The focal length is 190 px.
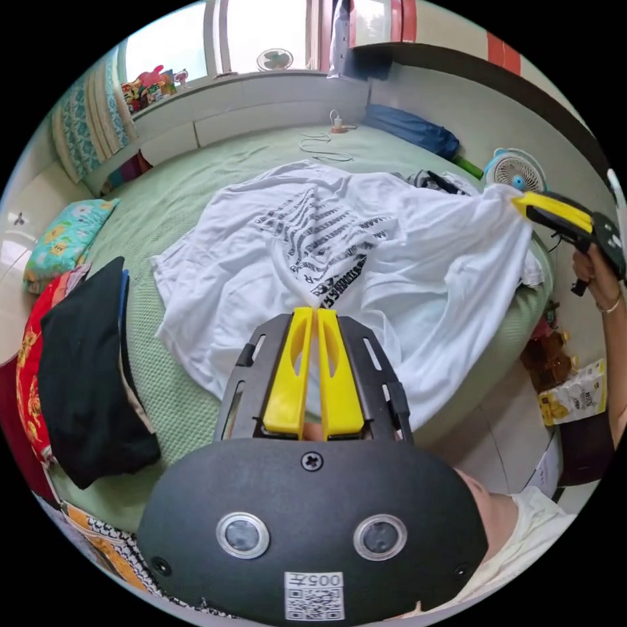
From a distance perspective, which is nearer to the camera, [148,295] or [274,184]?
[148,295]

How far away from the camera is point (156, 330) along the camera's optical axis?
27.2 centimetres

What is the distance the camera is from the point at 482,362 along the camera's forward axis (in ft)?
0.830

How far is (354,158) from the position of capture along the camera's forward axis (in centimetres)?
60.7

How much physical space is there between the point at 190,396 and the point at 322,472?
0.937ft

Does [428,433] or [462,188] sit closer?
[428,433]

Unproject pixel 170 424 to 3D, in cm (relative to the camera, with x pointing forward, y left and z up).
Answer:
(21.3, 22.8, -17.4)

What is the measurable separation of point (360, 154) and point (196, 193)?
2.299 feet

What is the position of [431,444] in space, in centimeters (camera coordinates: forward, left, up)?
(21.8, -18.8, -20.8)

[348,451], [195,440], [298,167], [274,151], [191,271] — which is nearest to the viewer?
[348,451]

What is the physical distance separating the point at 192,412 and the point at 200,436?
3.9 centimetres

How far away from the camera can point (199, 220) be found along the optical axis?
0.392 m

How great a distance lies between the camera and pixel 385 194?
0.372 metres

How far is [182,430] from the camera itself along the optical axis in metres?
0.213

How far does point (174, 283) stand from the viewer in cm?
31.5

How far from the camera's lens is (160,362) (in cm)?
24.9

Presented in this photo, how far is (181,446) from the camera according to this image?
20.2 cm

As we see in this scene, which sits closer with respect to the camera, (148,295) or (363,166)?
(148,295)

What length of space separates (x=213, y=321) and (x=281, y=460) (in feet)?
0.908

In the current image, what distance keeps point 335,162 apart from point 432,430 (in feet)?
2.769

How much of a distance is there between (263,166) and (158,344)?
0.698 meters

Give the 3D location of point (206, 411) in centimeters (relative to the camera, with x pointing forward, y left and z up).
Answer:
(23.2, 16.1, -14.5)

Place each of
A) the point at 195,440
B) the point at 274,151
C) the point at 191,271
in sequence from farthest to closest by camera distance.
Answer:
1. the point at 274,151
2. the point at 191,271
3. the point at 195,440
